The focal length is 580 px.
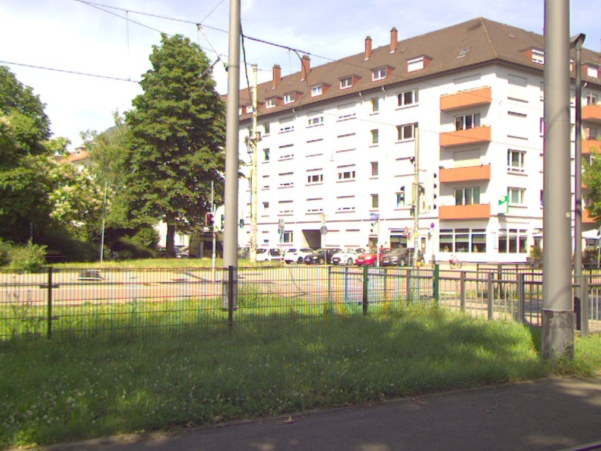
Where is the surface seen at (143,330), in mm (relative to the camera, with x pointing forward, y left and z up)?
(8428, 2298, -1478)

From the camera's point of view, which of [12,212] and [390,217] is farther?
[390,217]

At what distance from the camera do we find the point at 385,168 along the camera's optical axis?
53140 millimetres

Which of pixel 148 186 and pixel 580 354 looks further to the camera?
pixel 148 186

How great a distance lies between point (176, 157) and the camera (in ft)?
134

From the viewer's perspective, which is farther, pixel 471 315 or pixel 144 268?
pixel 144 268

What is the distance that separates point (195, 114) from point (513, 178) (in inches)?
1003

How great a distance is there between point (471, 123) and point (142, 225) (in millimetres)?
28331

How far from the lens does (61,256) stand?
3401 cm

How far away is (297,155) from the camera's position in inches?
2411

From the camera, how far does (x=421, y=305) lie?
11.0 metres

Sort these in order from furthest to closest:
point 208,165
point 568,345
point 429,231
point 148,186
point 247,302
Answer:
1. point 429,231
2. point 148,186
3. point 208,165
4. point 247,302
5. point 568,345

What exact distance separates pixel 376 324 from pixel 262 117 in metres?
58.0

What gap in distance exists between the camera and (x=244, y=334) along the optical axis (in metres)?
8.52

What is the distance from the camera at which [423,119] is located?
50281 millimetres

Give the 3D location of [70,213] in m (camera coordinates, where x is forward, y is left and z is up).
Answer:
(31.74, 12.64, 0.66)

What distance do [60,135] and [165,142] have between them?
7960 mm

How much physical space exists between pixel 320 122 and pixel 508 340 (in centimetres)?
5208

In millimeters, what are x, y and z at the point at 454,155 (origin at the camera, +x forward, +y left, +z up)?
(48365, -12522, 5489)

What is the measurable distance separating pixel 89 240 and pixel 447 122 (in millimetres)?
29509

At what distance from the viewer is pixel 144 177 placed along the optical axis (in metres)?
41.3

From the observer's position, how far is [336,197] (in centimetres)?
5742

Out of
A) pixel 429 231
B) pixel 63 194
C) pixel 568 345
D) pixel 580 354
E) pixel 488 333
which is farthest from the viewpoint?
pixel 429 231
